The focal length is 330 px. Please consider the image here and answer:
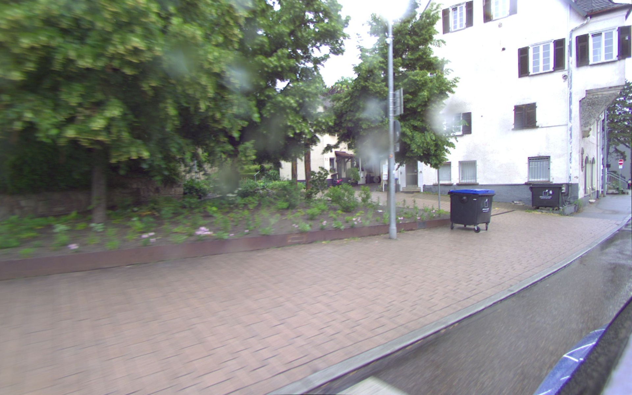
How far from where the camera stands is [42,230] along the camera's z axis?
6175 mm

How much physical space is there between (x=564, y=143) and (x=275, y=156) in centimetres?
1479

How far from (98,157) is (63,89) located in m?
1.71

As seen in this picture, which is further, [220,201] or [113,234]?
[220,201]

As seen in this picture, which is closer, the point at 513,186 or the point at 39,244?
the point at 39,244

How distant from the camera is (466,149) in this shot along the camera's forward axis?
19.1 metres

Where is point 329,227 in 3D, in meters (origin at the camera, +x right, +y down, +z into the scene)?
(0.46, 0.81, 8.20)

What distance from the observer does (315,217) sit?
29.9 feet

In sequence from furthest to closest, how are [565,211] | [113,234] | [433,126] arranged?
[565,211] → [433,126] → [113,234]

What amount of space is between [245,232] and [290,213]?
3104 millimetres

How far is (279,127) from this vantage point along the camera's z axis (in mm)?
9795

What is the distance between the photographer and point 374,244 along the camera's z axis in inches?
309

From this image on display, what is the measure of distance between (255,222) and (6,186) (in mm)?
7249

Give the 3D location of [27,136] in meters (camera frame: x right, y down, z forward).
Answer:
(-5.36, -1.04, 6.16)

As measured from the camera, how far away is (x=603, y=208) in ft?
53.6

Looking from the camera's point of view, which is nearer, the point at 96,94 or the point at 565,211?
the point at 96,94

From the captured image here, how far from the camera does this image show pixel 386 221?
31.5ft

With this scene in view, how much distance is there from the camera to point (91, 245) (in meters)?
5.27

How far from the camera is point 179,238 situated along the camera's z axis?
5847 millimetres

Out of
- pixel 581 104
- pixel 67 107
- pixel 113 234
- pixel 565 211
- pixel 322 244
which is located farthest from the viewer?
pixel 581 104

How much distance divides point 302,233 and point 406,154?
232 inches

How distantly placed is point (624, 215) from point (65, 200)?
21833mm

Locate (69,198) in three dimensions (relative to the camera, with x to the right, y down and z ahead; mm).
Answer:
(-7709, 140, 10389)
